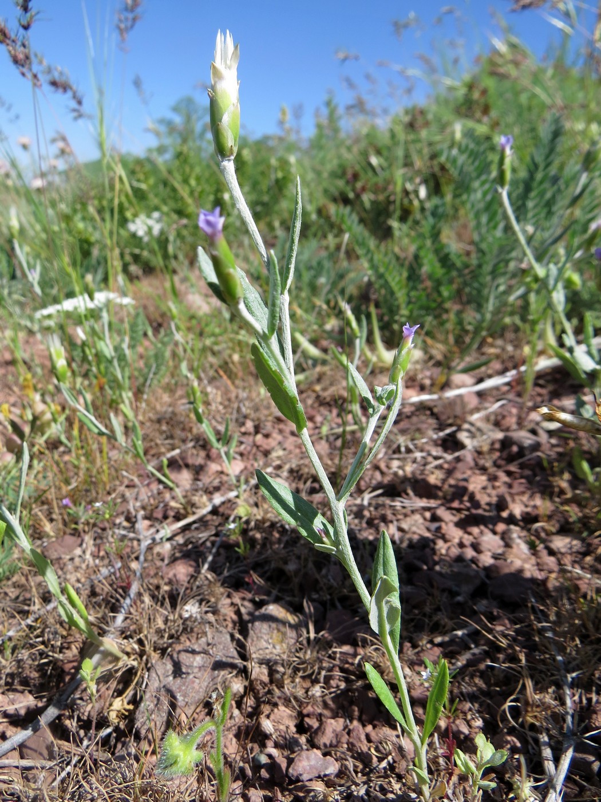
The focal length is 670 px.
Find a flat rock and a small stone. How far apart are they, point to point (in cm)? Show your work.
Flat rock: pixel (186, 680), depth ≈ 21.3 cm
Small stone: pixel (312, 766), depth ≈ 18.9 cm
Difference in the image plane ≈ 4.2 cm
Depth difference = 21.3 − 18.9 = 2.4 cm
Distance = √(difference in the image plane² + depth difference²) = √(4.2² + 2.4²) = 4.8 cm
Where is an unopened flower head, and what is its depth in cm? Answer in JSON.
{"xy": [224, 96], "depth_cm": 15.9}
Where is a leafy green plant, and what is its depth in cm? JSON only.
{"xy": [288, 403], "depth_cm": 15.9}
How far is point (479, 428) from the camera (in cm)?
31.6
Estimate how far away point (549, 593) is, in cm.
22.5
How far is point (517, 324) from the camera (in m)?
0.38
